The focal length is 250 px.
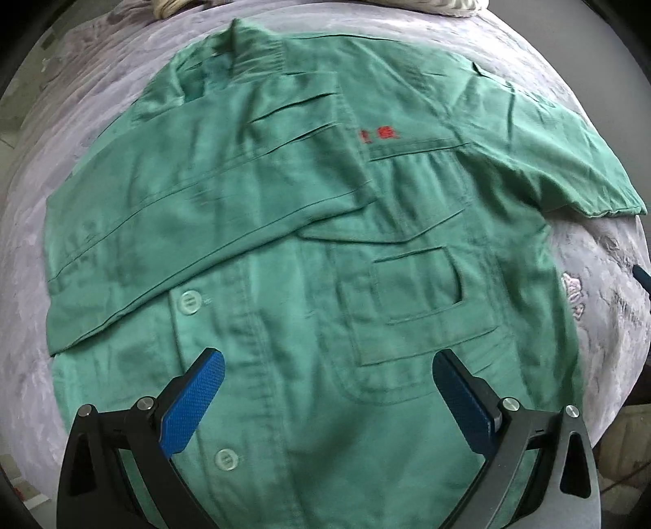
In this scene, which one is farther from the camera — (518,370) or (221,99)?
(221,99)

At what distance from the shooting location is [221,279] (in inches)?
6.05

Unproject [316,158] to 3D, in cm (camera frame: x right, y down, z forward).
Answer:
(-0.8, -8.8, 17.3)

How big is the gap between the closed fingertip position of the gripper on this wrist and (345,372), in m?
0.021

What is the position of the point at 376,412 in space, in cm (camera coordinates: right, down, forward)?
(2.8, 7.7, 12.7)

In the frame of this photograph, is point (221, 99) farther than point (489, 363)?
Yes

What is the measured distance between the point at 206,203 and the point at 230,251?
4.8 cm

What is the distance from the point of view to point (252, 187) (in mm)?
172

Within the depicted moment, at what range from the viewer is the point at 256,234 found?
163 millimetres

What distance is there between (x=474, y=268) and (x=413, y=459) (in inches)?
5.09

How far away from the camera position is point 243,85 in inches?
7.07

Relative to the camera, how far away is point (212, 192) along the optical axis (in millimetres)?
172

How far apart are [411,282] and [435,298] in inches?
0.72

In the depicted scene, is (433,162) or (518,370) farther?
(433,162)

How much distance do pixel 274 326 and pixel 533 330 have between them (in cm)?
18.0

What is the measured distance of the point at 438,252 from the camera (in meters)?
0.153

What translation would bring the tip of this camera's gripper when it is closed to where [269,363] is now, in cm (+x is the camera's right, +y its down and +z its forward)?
(-3.3, 1.5, 0.6)

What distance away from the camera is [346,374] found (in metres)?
0.132

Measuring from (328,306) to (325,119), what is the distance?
145 millimetres

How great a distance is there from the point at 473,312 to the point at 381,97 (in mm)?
199

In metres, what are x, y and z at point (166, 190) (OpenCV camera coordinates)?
(-0.135, -0.073, 0.171)

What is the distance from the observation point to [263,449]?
123 mm

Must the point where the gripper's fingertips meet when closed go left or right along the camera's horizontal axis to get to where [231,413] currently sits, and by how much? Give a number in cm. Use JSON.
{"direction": "left", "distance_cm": 5.8}

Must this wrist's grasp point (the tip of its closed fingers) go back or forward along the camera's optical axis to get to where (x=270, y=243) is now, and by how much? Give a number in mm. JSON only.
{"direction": "forward", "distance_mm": 32}

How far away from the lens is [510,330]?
0.136m
